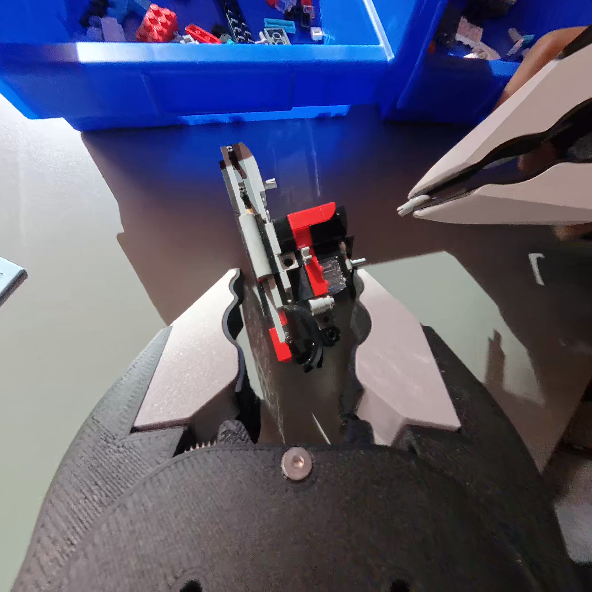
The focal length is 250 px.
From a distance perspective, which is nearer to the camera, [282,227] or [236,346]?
[236,346]

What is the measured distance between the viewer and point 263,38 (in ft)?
0.627

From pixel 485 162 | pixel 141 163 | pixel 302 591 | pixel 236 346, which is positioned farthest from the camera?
pixel 141 163

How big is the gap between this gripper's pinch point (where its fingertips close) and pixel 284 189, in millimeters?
63

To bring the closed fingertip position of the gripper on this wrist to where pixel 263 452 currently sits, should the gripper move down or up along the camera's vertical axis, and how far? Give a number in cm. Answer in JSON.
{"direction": "down", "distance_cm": 4.9}

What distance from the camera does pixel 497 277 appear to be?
0.185 m

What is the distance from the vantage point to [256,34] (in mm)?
197

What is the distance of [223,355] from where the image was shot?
0.261 feet

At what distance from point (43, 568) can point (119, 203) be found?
16.5 centimetres

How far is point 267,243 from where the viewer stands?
122mm

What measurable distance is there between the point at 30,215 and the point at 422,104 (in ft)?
0.862

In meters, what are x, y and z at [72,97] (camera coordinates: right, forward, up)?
(-0.110, 0.123, 0.098)

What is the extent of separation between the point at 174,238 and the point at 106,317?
0.190ft

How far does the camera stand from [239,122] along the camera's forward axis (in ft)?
0.590

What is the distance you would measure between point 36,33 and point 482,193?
246 millimetres

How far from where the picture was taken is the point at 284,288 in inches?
4.57

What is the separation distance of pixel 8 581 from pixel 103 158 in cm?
21.5

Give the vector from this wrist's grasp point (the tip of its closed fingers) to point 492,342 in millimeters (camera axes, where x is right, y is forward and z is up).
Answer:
(136, 19, -48)

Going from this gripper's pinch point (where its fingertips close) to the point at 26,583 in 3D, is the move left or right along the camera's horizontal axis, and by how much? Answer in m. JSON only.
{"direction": "left", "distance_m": 0.044}

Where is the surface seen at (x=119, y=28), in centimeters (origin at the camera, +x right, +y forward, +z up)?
(-12.1, 17.0, 18.3)

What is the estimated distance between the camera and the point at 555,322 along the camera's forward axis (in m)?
0.184

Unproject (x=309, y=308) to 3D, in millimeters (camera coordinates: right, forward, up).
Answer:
(6, 119, -6)

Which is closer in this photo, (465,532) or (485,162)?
(465,532)

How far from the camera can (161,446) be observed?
0.057 meters

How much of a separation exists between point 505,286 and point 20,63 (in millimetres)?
301

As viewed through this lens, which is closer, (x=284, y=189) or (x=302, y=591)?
(x=302, y=591)

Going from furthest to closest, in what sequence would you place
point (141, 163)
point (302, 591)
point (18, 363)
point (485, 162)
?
point (141, 163) → point (18, 363) → point (485, 162) → point (302, 591)
